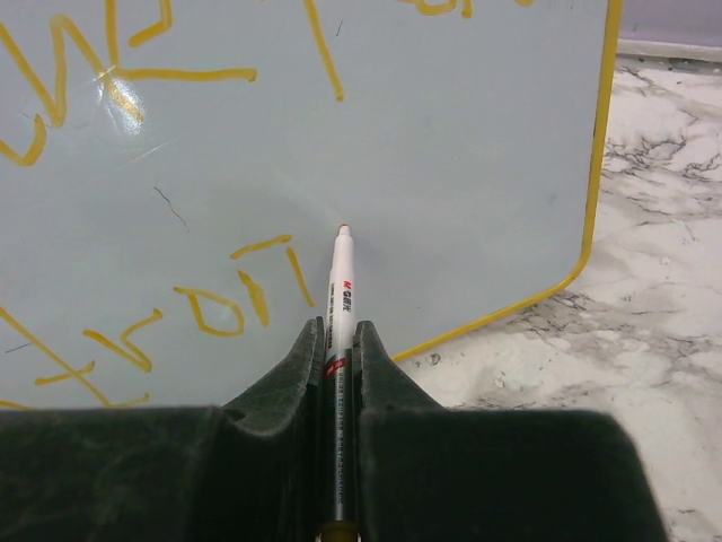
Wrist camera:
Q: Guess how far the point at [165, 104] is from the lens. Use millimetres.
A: 143 millimetres.
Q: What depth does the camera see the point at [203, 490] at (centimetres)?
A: 3.9 centimetres.
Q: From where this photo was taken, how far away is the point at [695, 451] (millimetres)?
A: 241 millimetres.
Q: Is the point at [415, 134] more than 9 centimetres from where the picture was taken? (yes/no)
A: Yes.
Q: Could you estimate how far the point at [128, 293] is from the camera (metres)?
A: 0.183 metres.
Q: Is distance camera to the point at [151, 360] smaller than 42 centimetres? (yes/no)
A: Yes.
